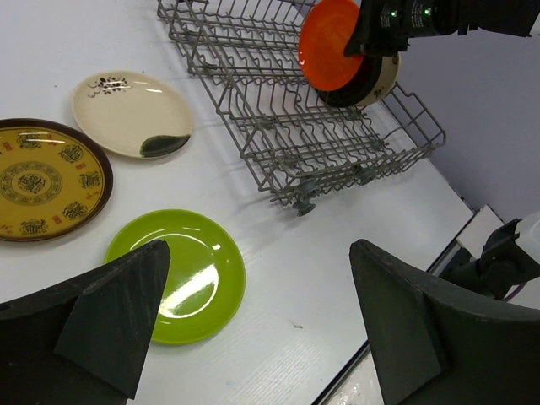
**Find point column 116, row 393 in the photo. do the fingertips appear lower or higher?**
Higher

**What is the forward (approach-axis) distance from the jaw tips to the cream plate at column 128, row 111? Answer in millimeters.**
294 mm

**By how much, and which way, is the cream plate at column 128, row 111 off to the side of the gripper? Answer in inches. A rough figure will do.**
Left by 7 in

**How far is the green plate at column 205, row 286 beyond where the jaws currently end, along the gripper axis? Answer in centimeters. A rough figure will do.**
8 cm

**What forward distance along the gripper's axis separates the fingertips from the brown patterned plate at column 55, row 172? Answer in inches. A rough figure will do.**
7 in

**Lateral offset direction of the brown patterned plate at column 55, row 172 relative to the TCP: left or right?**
Left

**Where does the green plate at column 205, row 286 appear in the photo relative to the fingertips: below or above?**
Below

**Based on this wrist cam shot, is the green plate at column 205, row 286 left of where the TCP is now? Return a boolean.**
True

